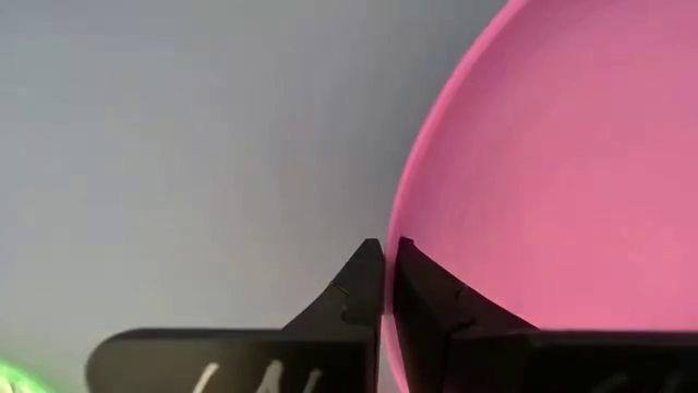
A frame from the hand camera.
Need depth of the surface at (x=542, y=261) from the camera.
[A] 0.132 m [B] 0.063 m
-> [A] 0.132 m
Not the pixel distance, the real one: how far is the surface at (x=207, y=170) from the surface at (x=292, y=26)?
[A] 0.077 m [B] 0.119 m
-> [A] 0.077 m
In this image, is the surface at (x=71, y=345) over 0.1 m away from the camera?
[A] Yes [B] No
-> [A] Yes
